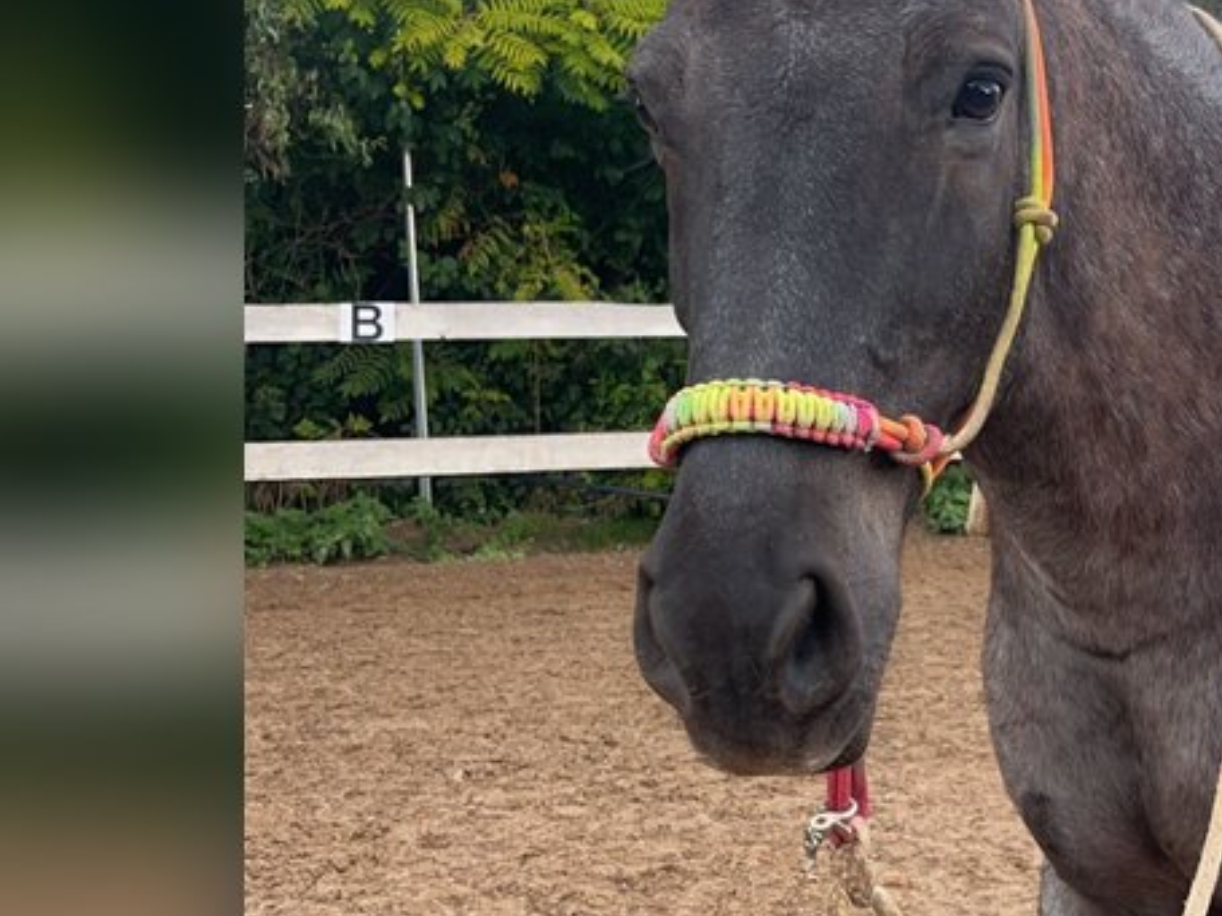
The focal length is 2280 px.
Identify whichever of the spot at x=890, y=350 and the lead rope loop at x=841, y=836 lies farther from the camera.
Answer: The lead rope loop at x=841, y=836
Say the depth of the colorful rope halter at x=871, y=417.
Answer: 1.24 m
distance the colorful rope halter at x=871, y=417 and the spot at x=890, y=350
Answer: 0.05 m
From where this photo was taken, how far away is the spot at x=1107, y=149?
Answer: 1.46 m
